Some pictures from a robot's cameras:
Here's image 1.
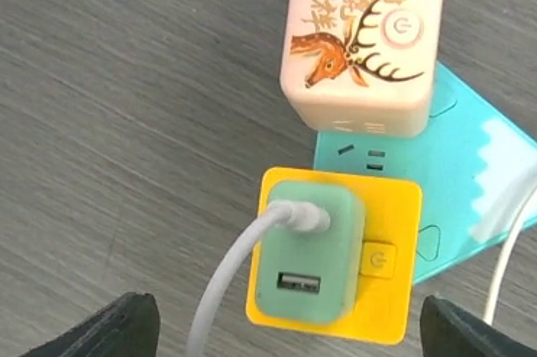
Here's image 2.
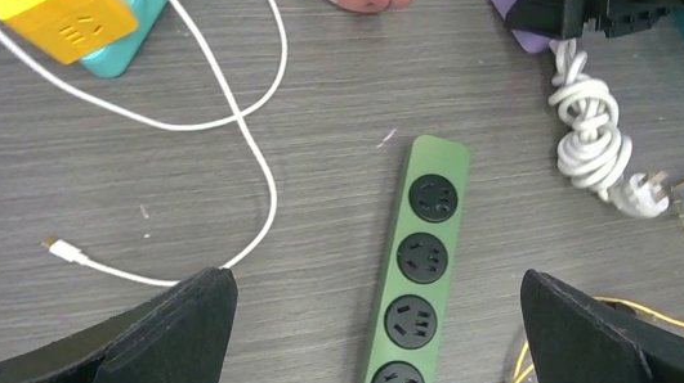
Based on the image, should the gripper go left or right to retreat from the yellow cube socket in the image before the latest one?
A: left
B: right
A
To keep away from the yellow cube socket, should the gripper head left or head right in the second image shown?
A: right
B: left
A
